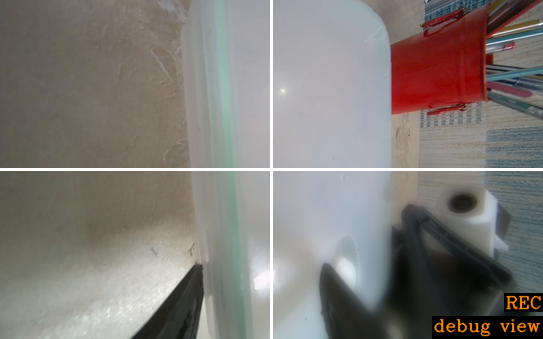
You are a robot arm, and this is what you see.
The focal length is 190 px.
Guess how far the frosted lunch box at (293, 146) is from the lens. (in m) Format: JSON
{"answer_m": 0.104}
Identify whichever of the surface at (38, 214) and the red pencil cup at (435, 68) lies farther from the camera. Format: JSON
{"answer": "red pencil cup at (435, 68)"}
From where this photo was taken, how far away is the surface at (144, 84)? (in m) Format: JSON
{"answer_m": 0.115}
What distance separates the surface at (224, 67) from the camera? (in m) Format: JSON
{"answer_m": 0.078}
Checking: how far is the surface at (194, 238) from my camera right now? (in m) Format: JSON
{"answer_m": 0.134}
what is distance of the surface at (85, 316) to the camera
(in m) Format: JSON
{"answer_m": 0.102}
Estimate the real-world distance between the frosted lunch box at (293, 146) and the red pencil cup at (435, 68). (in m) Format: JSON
{"answer_m": 0.223}
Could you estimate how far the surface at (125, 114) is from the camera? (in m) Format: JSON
{"answer_m": 0.110}
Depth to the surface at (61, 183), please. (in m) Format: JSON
{"answer_m": 0.095}
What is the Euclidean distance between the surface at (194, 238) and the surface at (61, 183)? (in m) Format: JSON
{"answer_m": 0.077}
